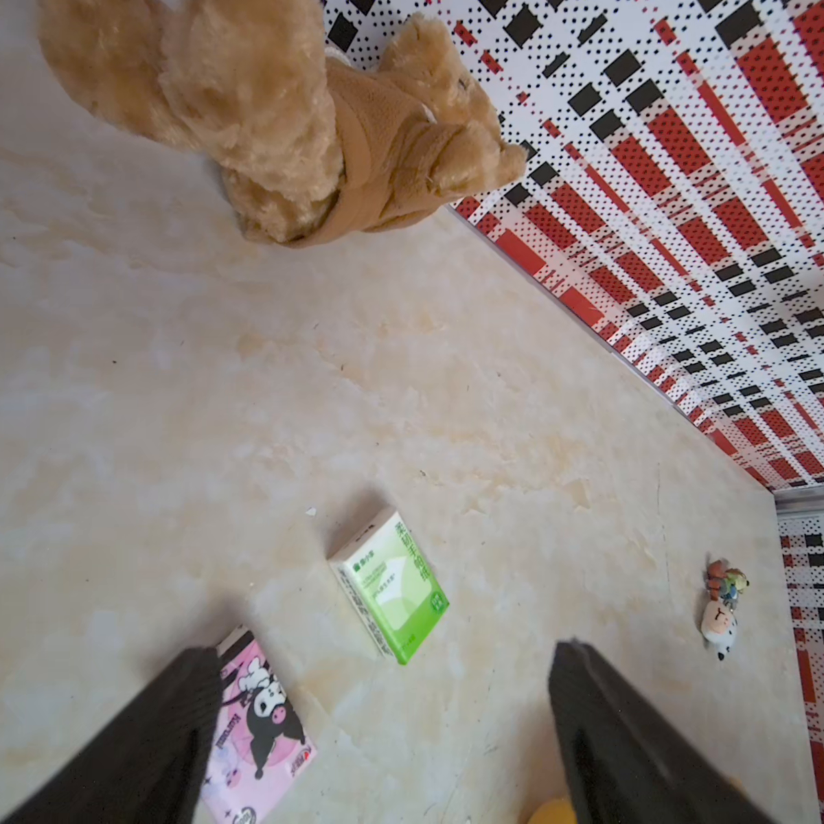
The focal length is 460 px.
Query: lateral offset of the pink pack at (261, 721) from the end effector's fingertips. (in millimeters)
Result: Left by 61 mm
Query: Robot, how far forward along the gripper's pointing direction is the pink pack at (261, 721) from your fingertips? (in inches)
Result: 3.0 in
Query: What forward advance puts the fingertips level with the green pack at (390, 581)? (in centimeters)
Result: 15.0 cm
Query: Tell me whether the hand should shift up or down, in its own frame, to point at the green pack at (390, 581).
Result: Down
